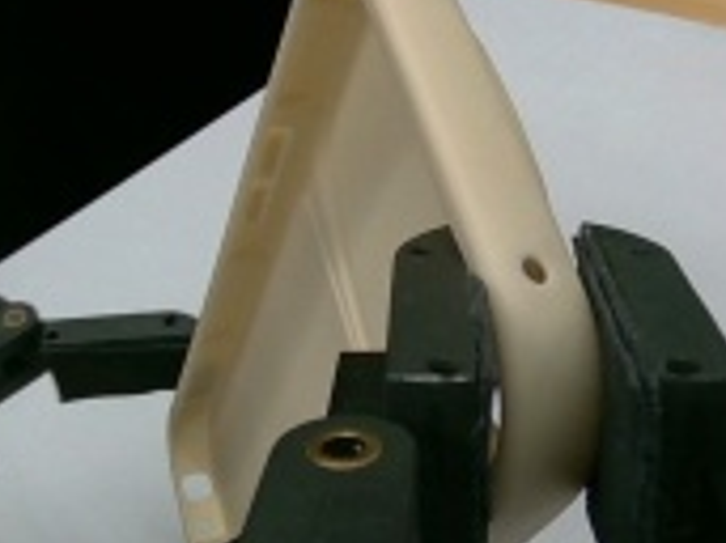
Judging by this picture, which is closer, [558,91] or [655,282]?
[655,282]

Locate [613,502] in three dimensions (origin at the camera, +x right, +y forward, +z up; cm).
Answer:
(2.3, 8.2, -2.1)

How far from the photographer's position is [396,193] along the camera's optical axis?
15.0cm

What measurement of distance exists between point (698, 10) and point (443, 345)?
0.490m

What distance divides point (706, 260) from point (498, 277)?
10.67 inches

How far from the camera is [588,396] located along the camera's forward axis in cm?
8.6

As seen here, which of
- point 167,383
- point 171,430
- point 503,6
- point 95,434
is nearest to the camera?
point 167,383

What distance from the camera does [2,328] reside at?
224 millimetres

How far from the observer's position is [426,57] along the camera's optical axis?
0.357 feet

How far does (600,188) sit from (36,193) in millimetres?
903

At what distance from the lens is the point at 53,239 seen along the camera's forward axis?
48.4 centimetres

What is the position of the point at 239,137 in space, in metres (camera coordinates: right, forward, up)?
(-0.066, 0.508, 0.073)

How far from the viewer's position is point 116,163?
1.209m

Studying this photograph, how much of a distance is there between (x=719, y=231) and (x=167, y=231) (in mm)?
259

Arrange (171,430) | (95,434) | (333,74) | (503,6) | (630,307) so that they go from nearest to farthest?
(630,307) → (333,74) → (171,430) → (95,434) → (503,6)

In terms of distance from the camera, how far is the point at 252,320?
0.722 ft

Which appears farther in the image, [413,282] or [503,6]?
[503,6]

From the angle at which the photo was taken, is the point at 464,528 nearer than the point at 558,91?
Yes

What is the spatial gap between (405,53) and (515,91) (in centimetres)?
36.5

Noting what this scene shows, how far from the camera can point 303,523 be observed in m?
0.062

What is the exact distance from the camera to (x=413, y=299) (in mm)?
87

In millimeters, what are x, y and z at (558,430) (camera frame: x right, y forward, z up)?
(18, 86, -15)

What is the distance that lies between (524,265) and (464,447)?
0.025 meters
